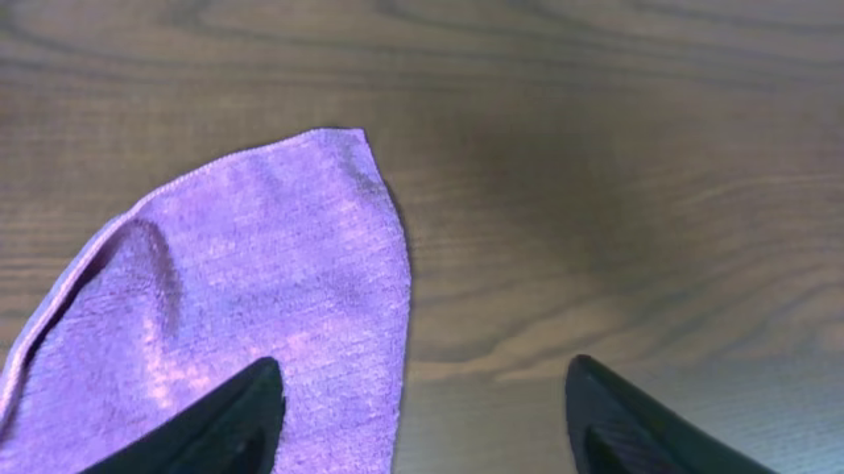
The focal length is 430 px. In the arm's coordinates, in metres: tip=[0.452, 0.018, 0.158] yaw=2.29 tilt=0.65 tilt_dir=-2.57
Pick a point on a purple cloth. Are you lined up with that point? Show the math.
Purple cloth: at (247, 269)
Spot straight below the gripper: (388, 352)
Gap right in the image: about -0.085 m
Gap up in the image: about 0.048 m
Image right, in the arm's axes = (cos(yaw), sin(yaw)) = (cos(2.29), sin(2.29)) = (-0.659, 0.752)
Image up, in the arm's axes = (-sin(yaw), cos(yaw)) = (-0.752, -0.659)
Move = gap right * image right + gap up * image up = -0.085 * (-0.659, 0.752) + 0.048 * (-0.752, -0.659) = (0.020, -0.096) m
New position = tip + move = (0.452, 0.018) + (0.020, -0.096) = (0.472, -0.078) m
Length of the move = sqrt(0.020^2 + (-0.096)^2) = 0.098 m
Lined up (within 0.02 m)? 0.098 >= 0.02, so no
